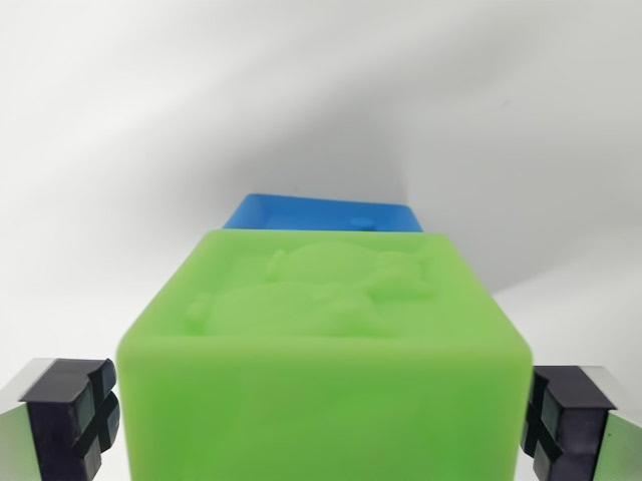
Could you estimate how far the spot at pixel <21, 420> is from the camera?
3.4 inches
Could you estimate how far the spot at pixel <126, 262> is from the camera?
6.8 inches
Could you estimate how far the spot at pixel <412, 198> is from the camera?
6.5 inches
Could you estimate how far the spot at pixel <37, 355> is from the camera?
7.2 inches
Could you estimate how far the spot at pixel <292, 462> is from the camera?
2.8 inches
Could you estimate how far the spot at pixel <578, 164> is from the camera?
6.4 inches
